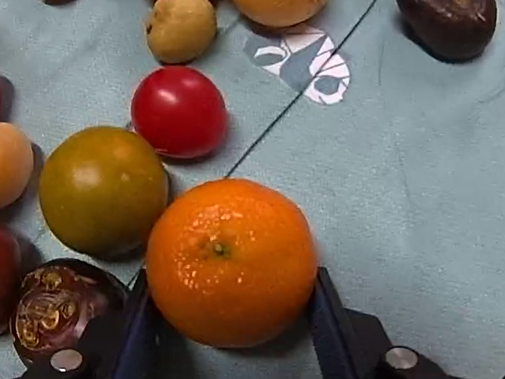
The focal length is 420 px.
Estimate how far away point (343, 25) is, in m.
0.17
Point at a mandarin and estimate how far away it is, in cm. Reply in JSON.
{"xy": [232, 256], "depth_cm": 9.6}
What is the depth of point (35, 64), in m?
0.16
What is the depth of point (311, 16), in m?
0.16
